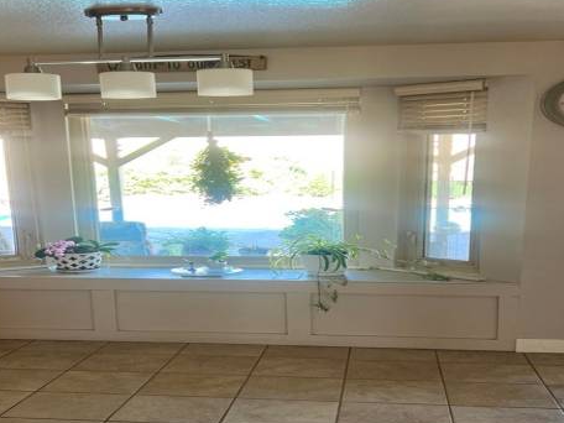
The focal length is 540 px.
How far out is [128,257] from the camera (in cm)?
427

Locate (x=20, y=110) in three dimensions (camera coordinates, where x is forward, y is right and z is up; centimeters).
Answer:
(400, -202, 78)

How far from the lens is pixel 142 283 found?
12.6 ft

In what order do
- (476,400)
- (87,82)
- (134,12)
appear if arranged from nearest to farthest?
(134,12)
(476,400)
(87,82)

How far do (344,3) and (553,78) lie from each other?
1.70m

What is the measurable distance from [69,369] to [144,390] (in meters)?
0.66

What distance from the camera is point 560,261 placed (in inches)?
144

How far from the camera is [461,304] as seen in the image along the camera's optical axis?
3.72 meters

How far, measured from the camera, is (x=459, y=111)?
12.3ft

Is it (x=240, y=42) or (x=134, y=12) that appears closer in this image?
(x=134, y=12)

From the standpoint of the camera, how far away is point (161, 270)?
4182 mm

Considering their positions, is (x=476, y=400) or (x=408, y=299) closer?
(x=476, y=400)

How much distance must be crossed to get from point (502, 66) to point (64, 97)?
10.1 feet

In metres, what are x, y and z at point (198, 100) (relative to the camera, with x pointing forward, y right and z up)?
(4.05, -0.64, 0.83)

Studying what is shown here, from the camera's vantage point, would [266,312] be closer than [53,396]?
No

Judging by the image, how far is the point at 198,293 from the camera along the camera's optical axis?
3840 mm

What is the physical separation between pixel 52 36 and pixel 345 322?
8.64ft

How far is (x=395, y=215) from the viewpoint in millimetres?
4130

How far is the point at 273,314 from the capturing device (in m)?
3.83

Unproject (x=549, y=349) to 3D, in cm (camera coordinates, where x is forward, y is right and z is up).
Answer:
(371, 175, -92)

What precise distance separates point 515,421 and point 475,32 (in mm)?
2112

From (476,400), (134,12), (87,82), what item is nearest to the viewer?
(134,12)

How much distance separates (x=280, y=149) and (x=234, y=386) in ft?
6.00
